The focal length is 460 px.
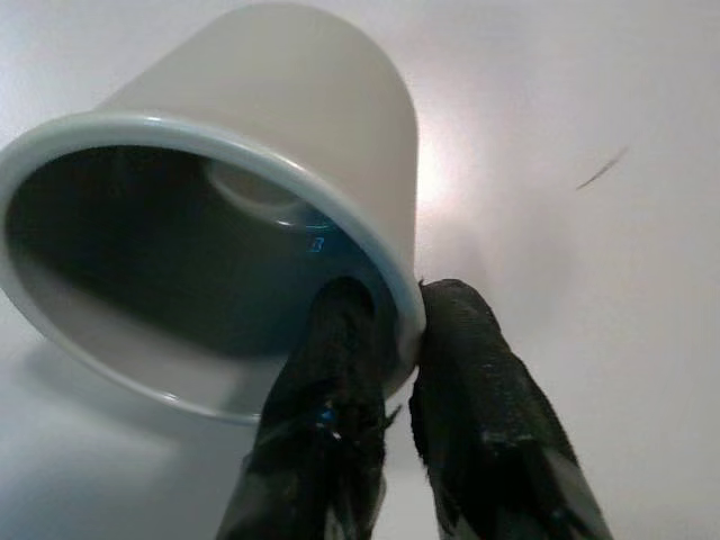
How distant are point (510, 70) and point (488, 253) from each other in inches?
2.76

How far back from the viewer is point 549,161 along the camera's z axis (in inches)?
6.75

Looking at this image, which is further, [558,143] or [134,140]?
[558,143]

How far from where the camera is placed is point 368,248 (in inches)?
2.84

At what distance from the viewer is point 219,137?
0.063m

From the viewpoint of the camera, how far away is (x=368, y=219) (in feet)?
0.224

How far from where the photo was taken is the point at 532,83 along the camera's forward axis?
0.566ft

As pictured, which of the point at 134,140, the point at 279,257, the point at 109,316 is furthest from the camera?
the point at 279,257

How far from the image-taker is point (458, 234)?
0.164 metres

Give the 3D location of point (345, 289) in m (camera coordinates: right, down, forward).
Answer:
(-0.003, 0.004, 0.079)

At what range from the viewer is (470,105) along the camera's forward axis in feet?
0.550

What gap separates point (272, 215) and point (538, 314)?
0.101 m

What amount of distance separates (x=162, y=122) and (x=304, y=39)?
0.049 metres

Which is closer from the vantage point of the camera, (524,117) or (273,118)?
(273,118)

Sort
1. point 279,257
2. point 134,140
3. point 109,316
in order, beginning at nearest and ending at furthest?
point 134,140, point 109,316, point 279,257

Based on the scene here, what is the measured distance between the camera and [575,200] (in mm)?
172

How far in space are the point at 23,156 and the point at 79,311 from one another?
35 millimetres

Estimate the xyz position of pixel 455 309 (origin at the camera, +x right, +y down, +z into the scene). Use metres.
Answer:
(0.016, 0.007, 0.077)

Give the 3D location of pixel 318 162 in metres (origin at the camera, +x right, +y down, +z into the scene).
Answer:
(-0.006, -0.015, 0.068)

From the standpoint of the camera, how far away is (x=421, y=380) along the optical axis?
0.247 feet

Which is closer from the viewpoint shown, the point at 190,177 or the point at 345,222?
the point at 345,222

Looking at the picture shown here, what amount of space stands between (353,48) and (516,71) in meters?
0.088

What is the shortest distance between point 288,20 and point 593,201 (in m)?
0.130
